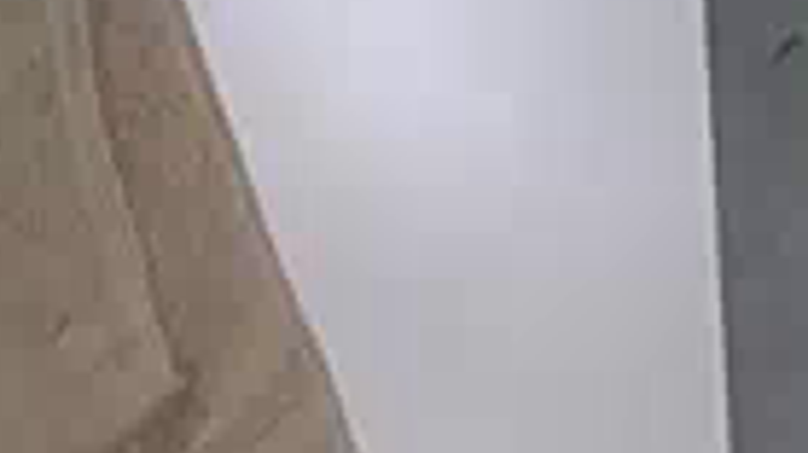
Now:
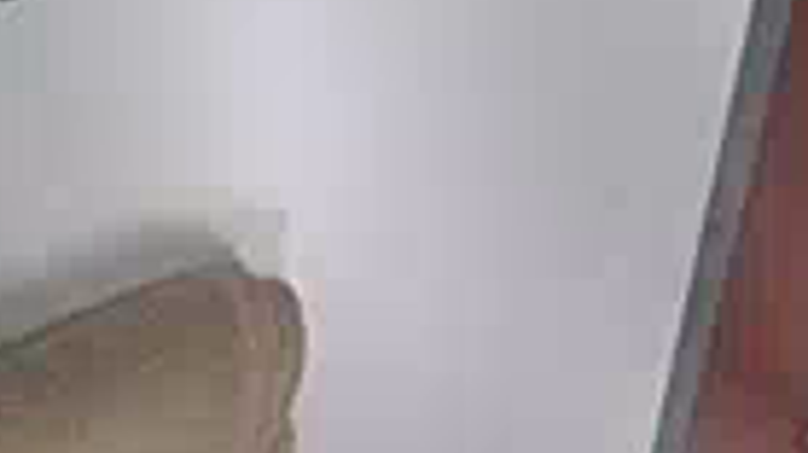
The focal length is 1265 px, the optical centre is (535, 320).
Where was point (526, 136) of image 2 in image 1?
out of view
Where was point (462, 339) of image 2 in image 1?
out of view
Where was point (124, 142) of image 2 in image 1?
out of view
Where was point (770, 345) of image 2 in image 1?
out of view
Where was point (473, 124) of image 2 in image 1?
out of view
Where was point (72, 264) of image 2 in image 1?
out of view
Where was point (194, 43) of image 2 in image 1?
out of view
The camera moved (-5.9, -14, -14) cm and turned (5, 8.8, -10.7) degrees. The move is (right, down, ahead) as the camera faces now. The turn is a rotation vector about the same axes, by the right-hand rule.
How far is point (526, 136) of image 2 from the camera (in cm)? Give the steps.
In image 1: out of view, so can't triangulate
Depth ≈ 46.7 cm
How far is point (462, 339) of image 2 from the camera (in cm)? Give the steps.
In image 1: out of view, so can't triangulate
Depth ≈ 50.5 cm
